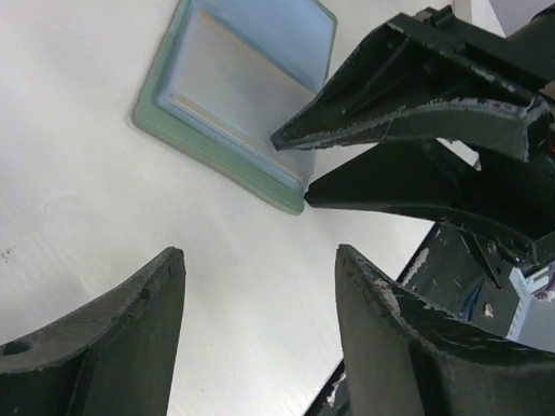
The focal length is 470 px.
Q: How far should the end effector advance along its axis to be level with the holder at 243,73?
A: In the pointing direction, the distance still to close between the jaws and the holder at 243,73 is 0.129 m.
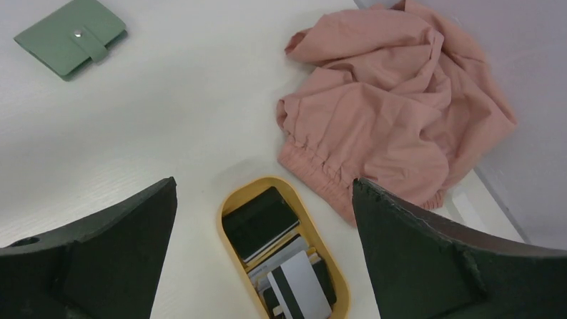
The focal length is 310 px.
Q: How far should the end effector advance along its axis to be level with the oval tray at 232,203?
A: In the pointing direction, the distance still to close between the jaws and the oval tray at 232,203 is 0.103 m.
